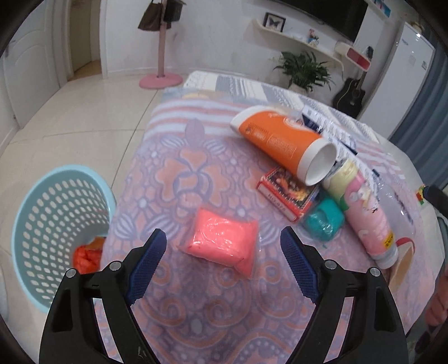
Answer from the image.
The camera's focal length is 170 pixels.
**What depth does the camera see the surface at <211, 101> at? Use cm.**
28.2 cm.

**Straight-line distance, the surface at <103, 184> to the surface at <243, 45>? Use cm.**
157.6 cm.

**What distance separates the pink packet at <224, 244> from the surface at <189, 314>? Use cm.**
6.5 cm.

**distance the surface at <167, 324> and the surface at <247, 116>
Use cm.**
22.5 cm.

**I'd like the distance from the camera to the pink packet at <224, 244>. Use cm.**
12.0 cm.

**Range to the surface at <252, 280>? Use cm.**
12.8 cm.

